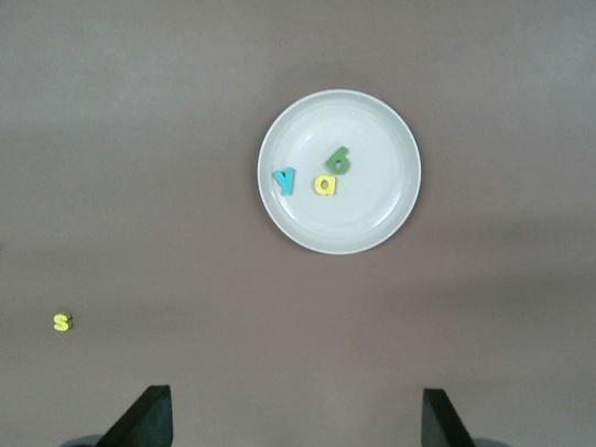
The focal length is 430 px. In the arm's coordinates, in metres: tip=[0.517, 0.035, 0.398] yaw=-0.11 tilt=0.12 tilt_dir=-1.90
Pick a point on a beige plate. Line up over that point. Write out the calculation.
Beige plate: pixel (381, 207)
Where the gripper would land: (325, 219)
Error right in the picture ≈ 0.073 m
Error up in the picture ≈ 0.015 m
Picture right, in the arm's axes = (cos(yaw), sin(yaw)) = (cos(-0.11), sin(-0.11)) = (0.994, -0.110)
Picture up, in the arm's axes = (-sin(yaw), cos(yaw)) = (0.110, 0.994)
Move = error right × picture right + error up × picture up = 0.073 × (0.994, -0.110) + 0.015 × (0.110, 0.994) = (0.074, 0.007) m
New position = tip + move = (0.517, 0.035) + (0.074, 0.007) = (0.591, 0.042) m
Distance to move = √(0.074² + 0.007²) = 0.074 m
Already lined up (within 0.02 m)? 0.074 ≥ 0.02, so no
